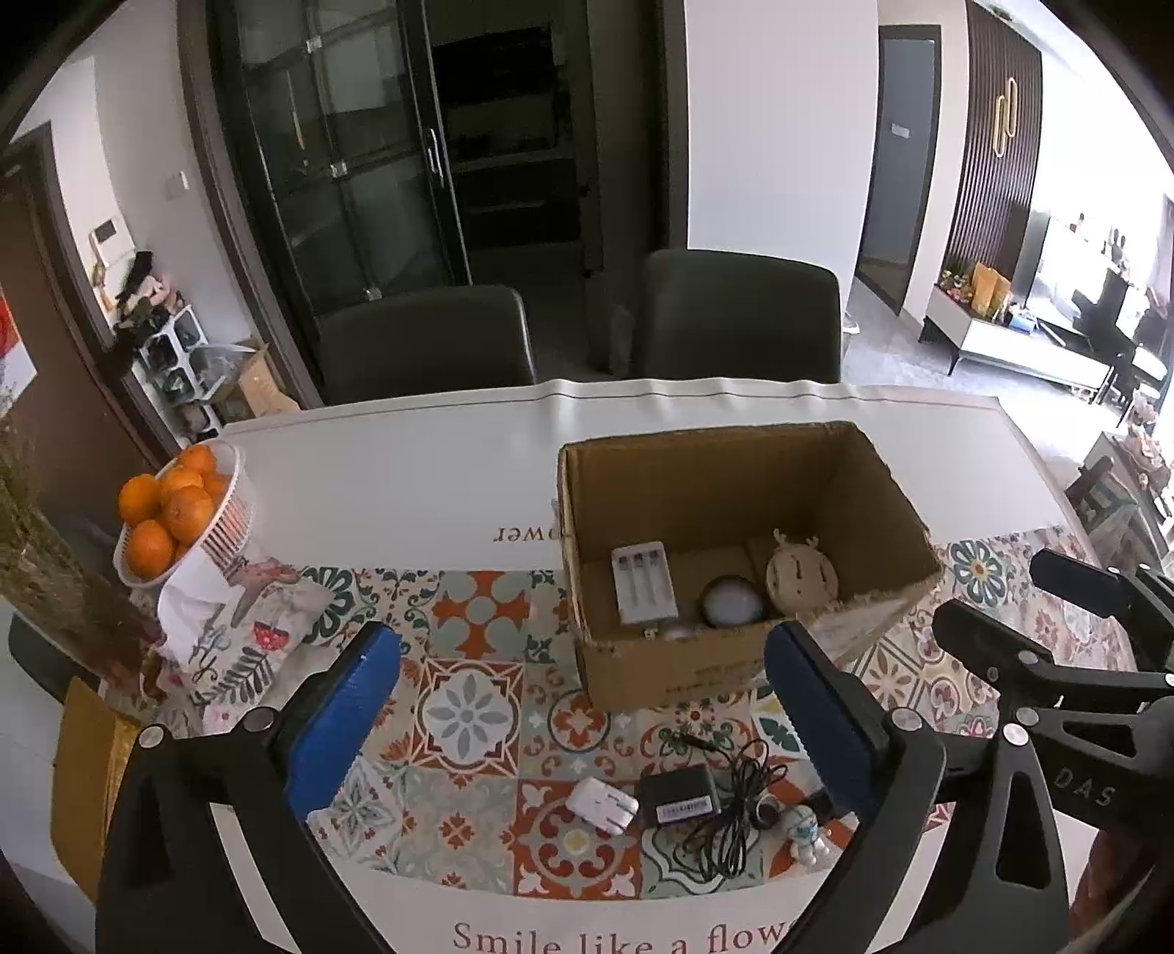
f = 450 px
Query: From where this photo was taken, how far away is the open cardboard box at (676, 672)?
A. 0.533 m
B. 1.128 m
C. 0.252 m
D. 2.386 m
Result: C. 0.252 m
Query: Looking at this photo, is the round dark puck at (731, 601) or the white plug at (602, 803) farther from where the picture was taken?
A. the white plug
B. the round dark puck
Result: B. the round dark puck
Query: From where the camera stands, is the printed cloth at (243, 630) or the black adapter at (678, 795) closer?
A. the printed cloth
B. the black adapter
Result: B. the black adapter
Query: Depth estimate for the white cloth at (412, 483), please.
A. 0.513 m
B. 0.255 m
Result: A. 0.513 m
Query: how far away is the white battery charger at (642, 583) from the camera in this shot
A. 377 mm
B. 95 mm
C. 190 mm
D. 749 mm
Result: A. 377 mm
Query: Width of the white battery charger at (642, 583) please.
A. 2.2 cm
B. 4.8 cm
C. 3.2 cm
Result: B. 4.8 cm
